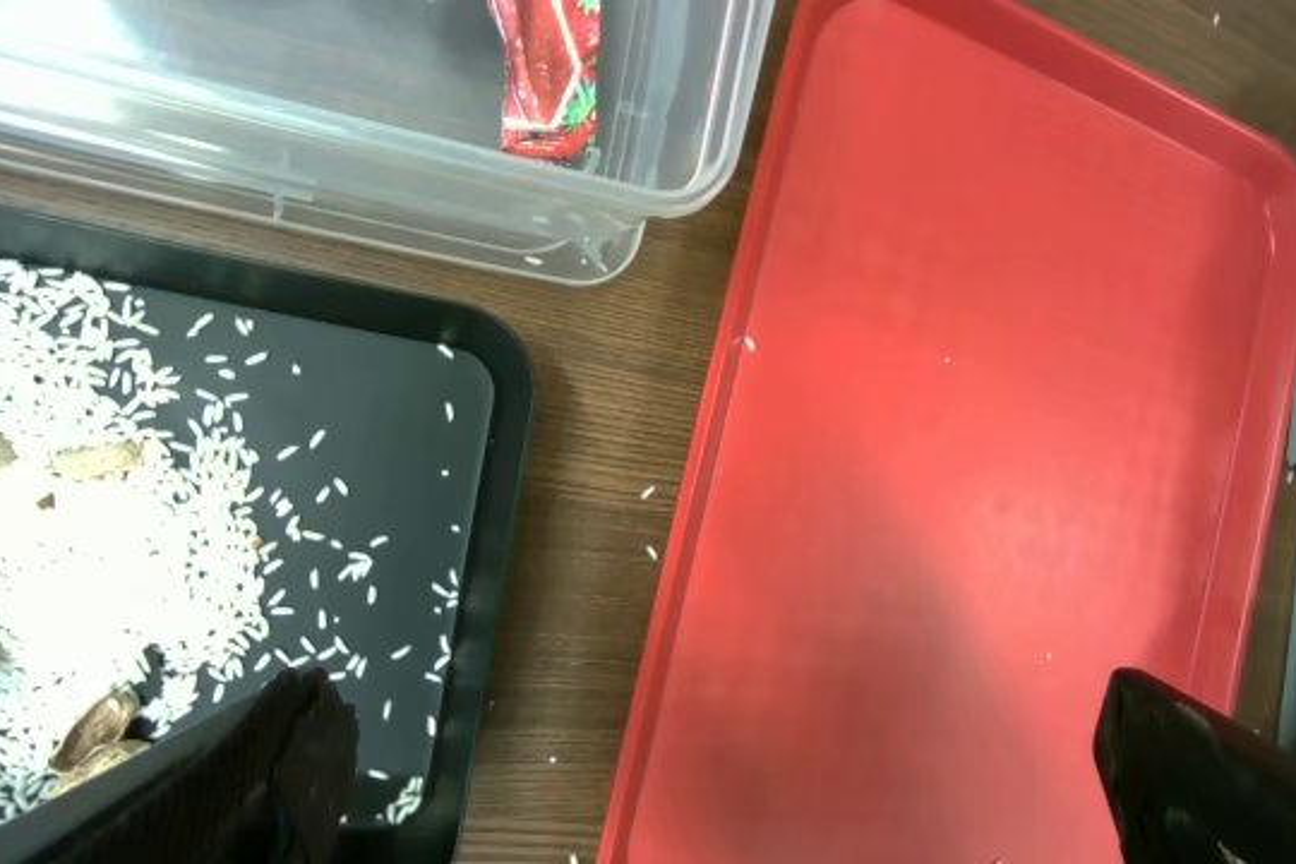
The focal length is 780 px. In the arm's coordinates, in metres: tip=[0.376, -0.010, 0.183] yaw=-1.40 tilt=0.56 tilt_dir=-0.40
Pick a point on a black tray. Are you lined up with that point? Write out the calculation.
Black tray: at (476, 553)
Spot straight below the gripper: (547, 530)
Offset right in the picture ≈ -0.025 m
Offset up in the picture ≈ -0.007 m
Picture right, in the arm's axes = (cos(yaw), sin(yaw)) = (cos(-1.40), sin(-1.40)) = (0.170, -0.985)
Picture up, in the arm's axes = (-sin(yaw), cos(yaw)) = (0.985, 0.170)
Move = offset right · picture right + offset up · picture up = -0.025 · (0.170, -0.985) + (-0.007) · (0.985, 0.170) = (-0.011, 0.023) m
Target = tip + move = (0.376, -0.010) + (-0.011, 0.023) = (0.365, 0.013) m
Length of the move = √((-0.011)² + 0.023²) = 0.025 m
Lined up (within 0.02 m)? 0.025 ≥ 0.02, so no
